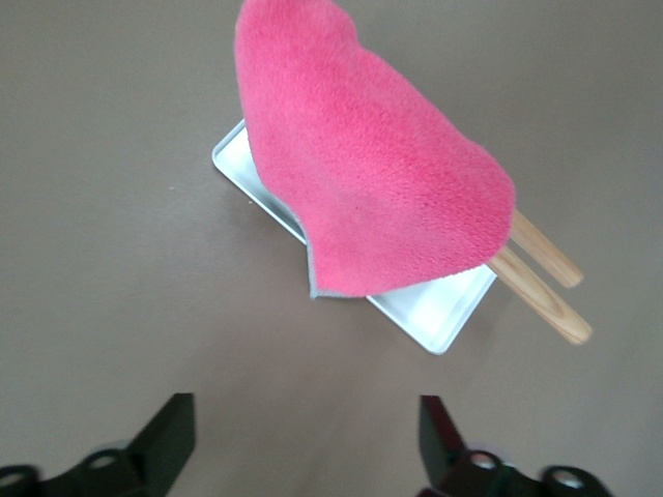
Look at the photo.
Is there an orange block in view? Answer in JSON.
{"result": false}
Point to any rods, then give the depth in cm. Answer in JSON.
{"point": [539, 294], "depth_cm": 20.8}
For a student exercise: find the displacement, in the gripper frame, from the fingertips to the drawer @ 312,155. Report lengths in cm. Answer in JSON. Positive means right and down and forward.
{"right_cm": null, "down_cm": null, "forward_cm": null}
Give a pixel on the towel, and its distance along the optical axis in cm. Answer in JSON.
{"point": [364, 176], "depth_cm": 16.0}
